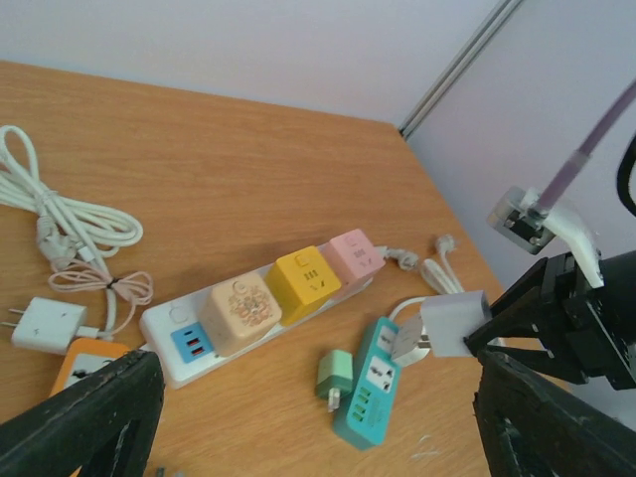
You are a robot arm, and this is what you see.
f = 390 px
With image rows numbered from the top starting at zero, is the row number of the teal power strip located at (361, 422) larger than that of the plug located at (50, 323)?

yes

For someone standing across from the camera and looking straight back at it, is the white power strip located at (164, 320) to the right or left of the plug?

left

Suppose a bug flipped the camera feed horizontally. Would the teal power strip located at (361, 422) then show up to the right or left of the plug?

left

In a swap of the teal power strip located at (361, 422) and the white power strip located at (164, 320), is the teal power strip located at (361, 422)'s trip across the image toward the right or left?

left

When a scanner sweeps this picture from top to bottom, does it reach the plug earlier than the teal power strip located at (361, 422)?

yes

